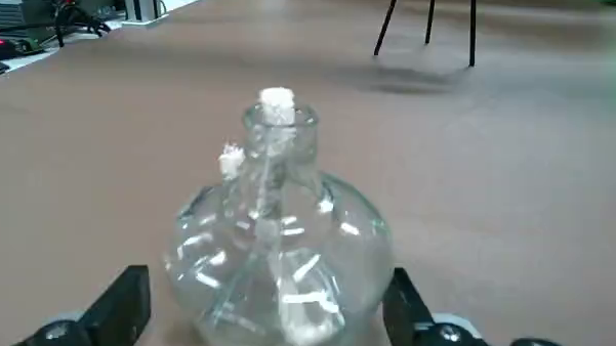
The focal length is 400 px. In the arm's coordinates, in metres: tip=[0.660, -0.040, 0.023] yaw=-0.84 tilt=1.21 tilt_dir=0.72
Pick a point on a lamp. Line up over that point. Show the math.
Lamp: at (283, 270)
Spot straight below the gripper: (268, 271)
Offset right in the image ≈ 0.007 m
Offset up in the image ≈ -0.029 m
Image right, in the arm's axes = (cos(yaw), sin(yaw)) = (cos(-0.84), sin(-0.84)) = (0.667, -0.745)
Image up, in the arm's axes = (-sin(yaw), cos(yaw)) = (0.745, 0.667)
Move = offset right * image right + offset up * image up = 0.007 * (0.667, -0.745) + (-0.029) * (0.745, 0.667) = (-0.017, -0.025) m
New position = tip + move = (0.660, -0.040) + (-0.017, -0.025) = (0.643, -0.065) m
Distance to move = sqrt((-0.017)^2 + (-0.025)^2) = 0.030 m
Lined up already (within 0.02 m)? 0.030 >= 0.02, so no
